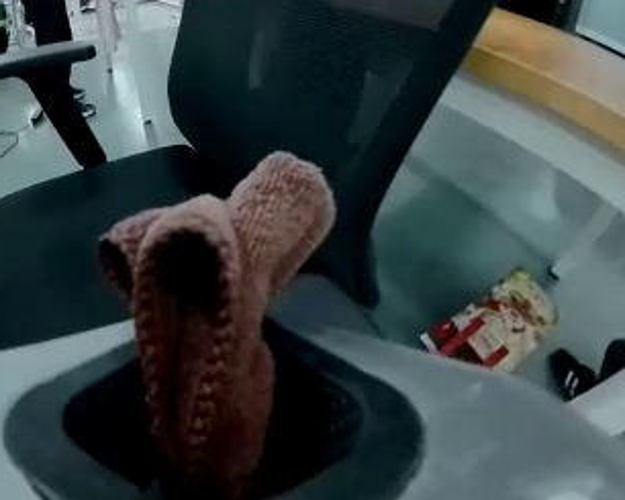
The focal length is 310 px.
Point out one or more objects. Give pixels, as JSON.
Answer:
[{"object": "cloth", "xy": [207, 290]}]

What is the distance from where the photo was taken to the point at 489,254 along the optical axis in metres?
1.167

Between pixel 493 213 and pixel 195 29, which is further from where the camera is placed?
pixel 493 213

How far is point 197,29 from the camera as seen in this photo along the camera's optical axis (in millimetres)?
363

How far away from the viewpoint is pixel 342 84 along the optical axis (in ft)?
0.884

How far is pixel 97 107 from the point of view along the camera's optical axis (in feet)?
4.670

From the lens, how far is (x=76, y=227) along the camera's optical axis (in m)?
0.389

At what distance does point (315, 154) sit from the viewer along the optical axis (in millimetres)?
317

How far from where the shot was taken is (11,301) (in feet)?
0.987

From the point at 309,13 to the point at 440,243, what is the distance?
1.033 m

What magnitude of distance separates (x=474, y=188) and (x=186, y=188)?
52.96 inches

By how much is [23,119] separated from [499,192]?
2663 mm

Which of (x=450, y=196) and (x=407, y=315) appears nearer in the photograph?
(x=407, y=315)

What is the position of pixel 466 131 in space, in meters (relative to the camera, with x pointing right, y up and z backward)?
(0.961, 0.655, -1.789)

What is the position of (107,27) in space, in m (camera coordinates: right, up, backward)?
(-0.975, 1.077, -1.029)

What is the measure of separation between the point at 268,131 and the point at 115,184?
0.312 metres

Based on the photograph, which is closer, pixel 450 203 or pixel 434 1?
pixel 434 1

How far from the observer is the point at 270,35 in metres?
0.295
